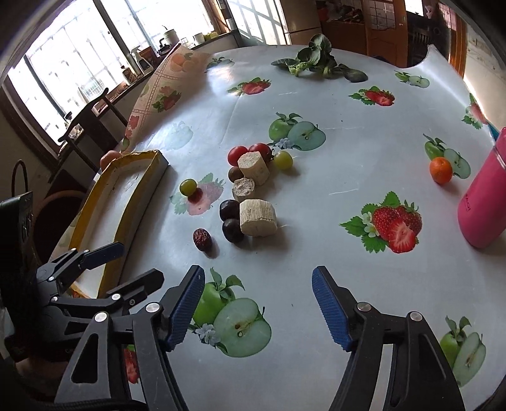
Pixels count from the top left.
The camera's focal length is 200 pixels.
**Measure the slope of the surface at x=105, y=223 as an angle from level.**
~4°

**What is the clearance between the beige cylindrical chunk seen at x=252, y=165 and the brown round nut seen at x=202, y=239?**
~8 centimetres

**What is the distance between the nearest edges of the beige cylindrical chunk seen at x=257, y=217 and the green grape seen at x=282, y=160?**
~7 centimetres

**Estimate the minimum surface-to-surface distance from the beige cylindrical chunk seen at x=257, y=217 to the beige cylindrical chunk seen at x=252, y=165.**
~5 centimetres

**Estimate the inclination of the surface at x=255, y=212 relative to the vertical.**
~80°

